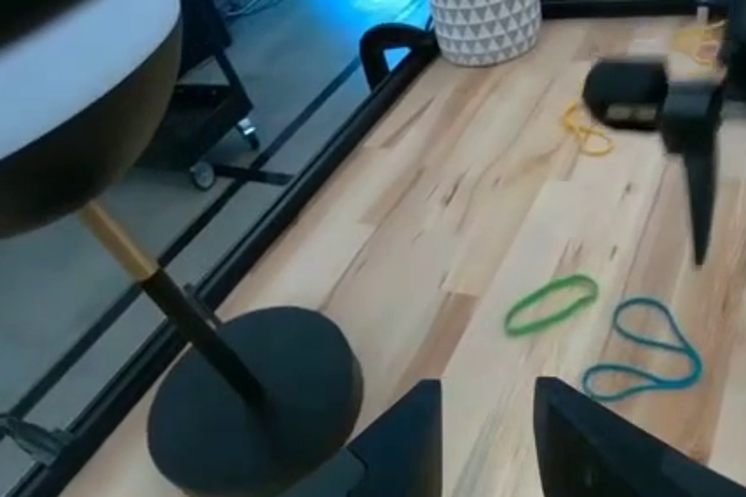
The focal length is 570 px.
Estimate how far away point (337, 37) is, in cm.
298.0
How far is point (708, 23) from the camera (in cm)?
63.5
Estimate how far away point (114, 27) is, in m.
0.198
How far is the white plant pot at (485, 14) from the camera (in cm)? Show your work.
True size: about 12.6 cm
Edge pixels: (434, 26), (539, 26)
Apparent size = 539 - 434 = 105 px
Depth = focal length * true size / apparent size = 570 * 12.6 / 105 = 68.4 cm
